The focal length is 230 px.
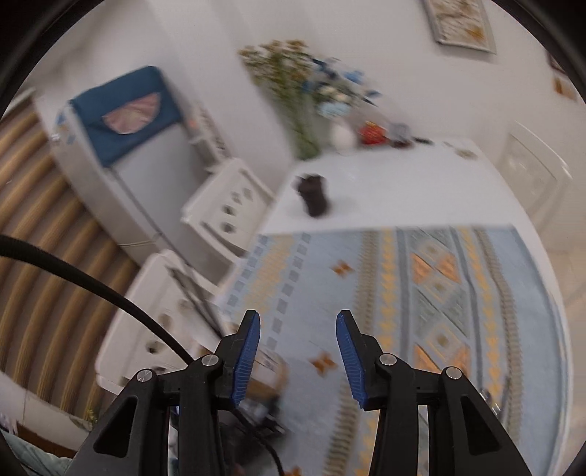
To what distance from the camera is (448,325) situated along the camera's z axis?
29.9cm

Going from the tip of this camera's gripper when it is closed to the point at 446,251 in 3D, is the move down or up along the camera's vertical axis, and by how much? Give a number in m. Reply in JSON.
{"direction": "up", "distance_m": 0.052}

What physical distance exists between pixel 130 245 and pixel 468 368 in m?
1.500

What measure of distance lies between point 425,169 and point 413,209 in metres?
0.234

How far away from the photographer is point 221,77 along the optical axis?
602 mm

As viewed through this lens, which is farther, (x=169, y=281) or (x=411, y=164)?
(x=411, y=164)

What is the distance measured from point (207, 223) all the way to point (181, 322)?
0.297 m

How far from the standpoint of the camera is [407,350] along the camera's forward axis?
30.4 centimetres

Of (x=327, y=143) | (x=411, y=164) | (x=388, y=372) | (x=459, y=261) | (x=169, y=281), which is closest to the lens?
(x=388, y=372)

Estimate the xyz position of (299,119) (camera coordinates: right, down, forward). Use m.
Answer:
(0.021, -0.569, 0.792)

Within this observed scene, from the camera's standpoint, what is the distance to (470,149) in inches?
24.15

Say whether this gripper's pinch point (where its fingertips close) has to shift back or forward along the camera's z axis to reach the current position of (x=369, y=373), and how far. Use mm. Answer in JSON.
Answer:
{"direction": "back", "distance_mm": 59}

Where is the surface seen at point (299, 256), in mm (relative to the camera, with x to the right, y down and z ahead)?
(13, -8, 536)

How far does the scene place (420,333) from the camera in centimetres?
31.3

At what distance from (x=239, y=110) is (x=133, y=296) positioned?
73.7 cm

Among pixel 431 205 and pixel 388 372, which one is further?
pixel 431 205

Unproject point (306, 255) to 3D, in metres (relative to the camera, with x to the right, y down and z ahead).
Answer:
(0.029, -0.008, 0.529)

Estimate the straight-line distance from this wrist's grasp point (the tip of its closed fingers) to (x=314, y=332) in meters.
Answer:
0.276

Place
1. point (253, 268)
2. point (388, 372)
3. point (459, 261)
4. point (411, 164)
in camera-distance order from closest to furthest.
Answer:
point (388, 372) → point (459, 261) → point (253, 268) → point (411, 164)

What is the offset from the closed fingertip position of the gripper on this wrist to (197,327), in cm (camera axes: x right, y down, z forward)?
(-13.9, 6.2, 16.4)

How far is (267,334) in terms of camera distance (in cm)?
41.4

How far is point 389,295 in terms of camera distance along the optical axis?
38.2 centimetres

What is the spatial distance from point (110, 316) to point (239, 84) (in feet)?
5.032

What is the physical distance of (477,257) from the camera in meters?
0.353

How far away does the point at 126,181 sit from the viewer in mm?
724

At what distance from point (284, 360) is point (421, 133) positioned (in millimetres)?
979

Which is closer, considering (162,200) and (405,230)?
(405,230)
